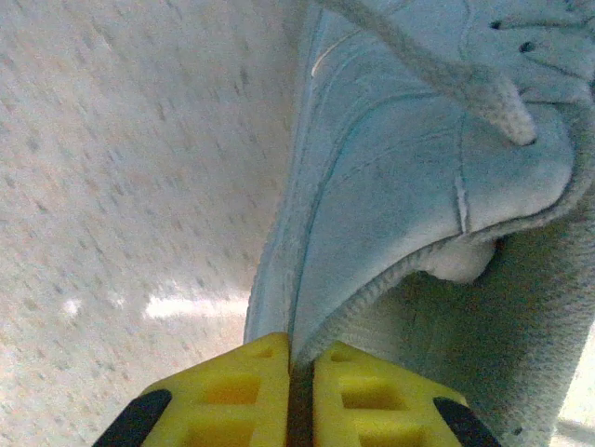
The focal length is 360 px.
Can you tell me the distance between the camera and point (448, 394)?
0.211 feet

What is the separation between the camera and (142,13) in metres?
0.148

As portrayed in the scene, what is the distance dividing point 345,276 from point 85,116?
13.9cm

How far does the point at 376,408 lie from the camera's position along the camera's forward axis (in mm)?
72

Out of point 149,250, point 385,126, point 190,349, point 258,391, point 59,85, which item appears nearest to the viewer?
point 258,391

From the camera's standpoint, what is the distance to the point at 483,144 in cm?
7.7

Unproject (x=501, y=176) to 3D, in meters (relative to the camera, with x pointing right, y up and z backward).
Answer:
(0.041, 0.009, -0.072)

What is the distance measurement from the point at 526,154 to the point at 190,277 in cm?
16.1

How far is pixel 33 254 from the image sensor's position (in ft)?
0.541

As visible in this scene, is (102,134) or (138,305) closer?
(102,134)

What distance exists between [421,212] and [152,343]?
17.3 centimetres

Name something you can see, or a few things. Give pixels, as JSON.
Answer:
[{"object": "lace", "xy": [446, 74]}]

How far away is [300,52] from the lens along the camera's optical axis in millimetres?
165

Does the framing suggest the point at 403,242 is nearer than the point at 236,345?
Yes

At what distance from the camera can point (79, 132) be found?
15.5cm

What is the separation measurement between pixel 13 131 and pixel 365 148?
0.148 meters

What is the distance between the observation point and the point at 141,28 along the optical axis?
0.489ft

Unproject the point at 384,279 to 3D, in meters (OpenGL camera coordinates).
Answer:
(0.018, -0.012, -0.074)
